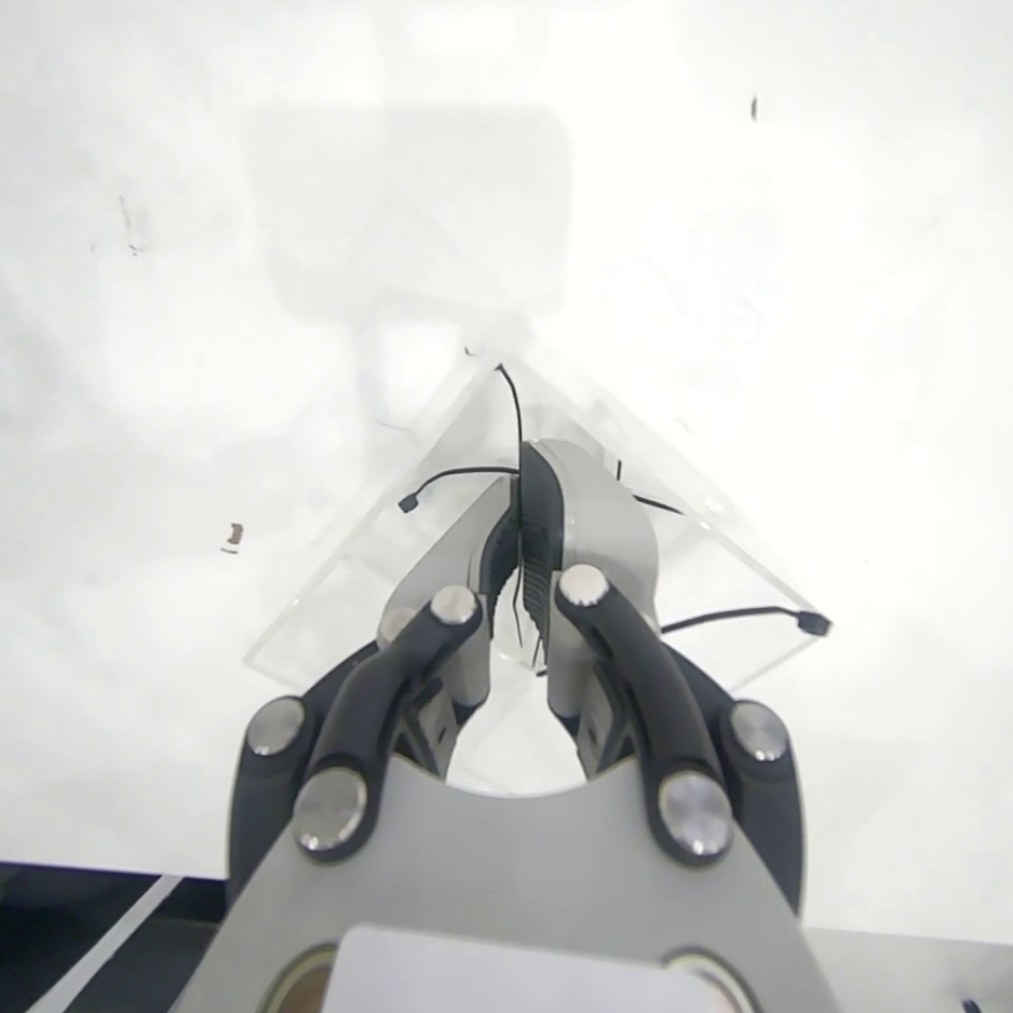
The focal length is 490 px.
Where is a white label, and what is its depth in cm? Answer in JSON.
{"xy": [409, 1002], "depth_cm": 4.4}
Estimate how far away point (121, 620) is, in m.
0.157
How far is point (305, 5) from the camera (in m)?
0.090
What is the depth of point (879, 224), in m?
0.106
